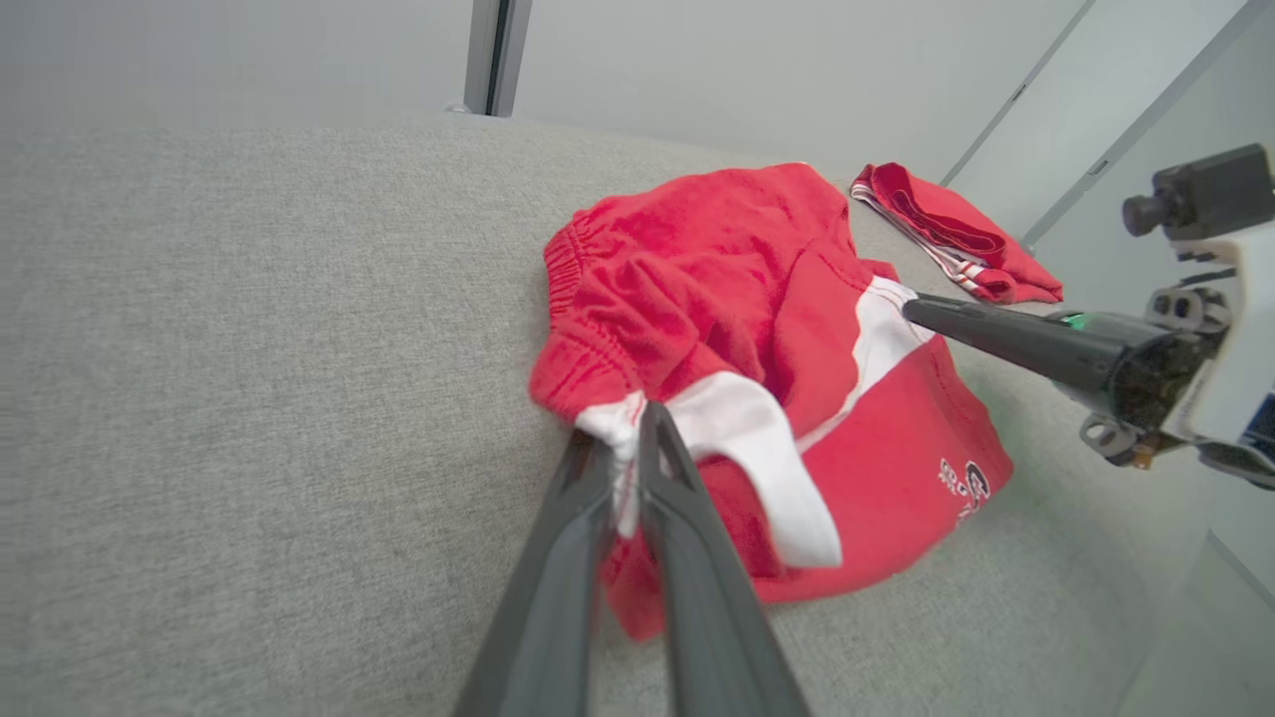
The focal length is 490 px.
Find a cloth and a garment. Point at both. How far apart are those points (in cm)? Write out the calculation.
Cloth: pixel (976, 252), depth ≈ 40.8 cm
Garment: pixel (723, 315), depth ≈ 18.0 cm
Offset across the image ≈ 27.1 cm
Depth offset = 40.8 − 18.0 = 22.8 cm
Distance = √(offset across the image² + depth offset²) = √(27.1² + 22.8²) = 35.4 cm
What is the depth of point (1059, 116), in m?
0.98
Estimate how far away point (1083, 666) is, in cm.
20.4
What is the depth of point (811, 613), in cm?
17.0
